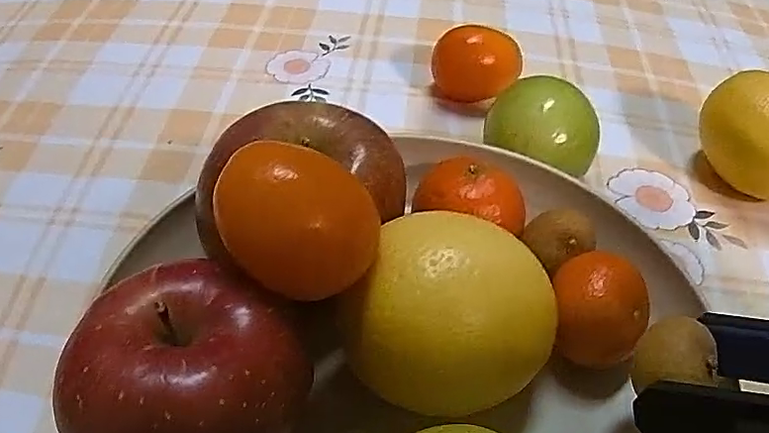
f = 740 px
### To move the green apple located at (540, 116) to the centre of the picture, should it be slid right or left?
1. left
2. right
1. left

### Suppose the cream plate located at (573, 411) gets flicked horizontally so it crosses the whole picture before leaving. Does it go left or right?
1. right
2. left
2. left

### If the camera wanted to lean toward the green apple, which way would it lean, left or right?
1. left
2. right
2. right

